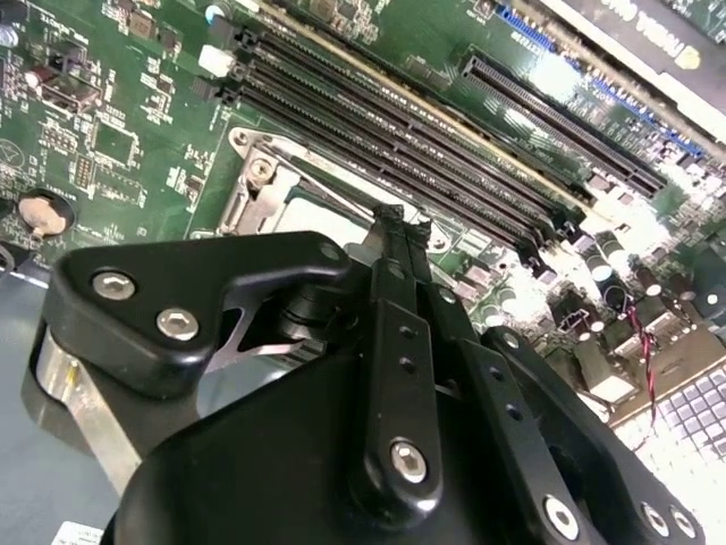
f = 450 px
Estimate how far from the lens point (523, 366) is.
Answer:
10.8 centimetres
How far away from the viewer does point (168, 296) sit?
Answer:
7.5 centimetres
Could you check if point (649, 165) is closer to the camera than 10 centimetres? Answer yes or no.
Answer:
no
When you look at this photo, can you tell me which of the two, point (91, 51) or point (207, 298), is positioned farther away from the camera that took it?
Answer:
point (91, 51)
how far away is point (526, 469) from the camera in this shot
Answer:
6.8 centimetres
